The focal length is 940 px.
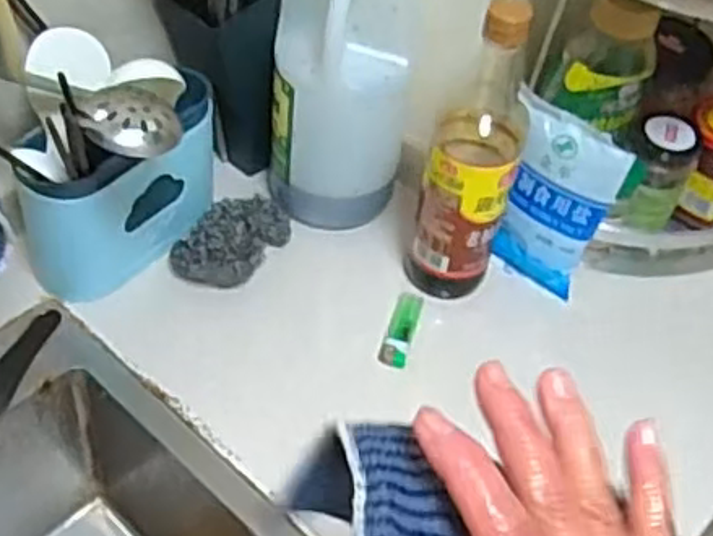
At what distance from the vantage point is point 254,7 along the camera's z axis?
0.80m

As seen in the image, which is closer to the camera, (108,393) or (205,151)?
(108,393)

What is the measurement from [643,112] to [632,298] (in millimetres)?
173

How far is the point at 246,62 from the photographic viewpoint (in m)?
0.81

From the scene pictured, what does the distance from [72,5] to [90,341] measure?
0.902ft

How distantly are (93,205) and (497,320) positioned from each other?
38.0 cm

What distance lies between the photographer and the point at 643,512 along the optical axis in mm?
318

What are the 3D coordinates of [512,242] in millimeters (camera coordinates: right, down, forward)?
(141, -23, 856)

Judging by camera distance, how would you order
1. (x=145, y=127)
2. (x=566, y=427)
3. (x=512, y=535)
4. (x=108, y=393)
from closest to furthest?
(x=512, y=535) < (x=566, y=427) < (x=145, y=127) < (x=108, y=393)

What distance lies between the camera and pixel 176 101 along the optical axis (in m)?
0.73

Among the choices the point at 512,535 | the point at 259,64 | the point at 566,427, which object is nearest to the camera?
the point at 512,535

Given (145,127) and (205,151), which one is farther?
(205,151)

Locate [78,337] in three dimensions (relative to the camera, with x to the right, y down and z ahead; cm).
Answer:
(-23.0, 5.7, 76.7)

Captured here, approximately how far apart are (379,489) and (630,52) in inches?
23.61

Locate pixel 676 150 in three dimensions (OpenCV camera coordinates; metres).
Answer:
(0.281, -0.103, 0.836)

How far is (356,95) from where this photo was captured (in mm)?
784

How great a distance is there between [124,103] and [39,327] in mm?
164

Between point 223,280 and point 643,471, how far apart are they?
0.53m

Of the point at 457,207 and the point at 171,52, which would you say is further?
the point at 171,52

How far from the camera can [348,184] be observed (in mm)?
851

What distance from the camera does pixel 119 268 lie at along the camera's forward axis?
31.02 inches

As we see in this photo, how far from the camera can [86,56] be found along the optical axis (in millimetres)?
749

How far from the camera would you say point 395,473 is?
29.8 cm
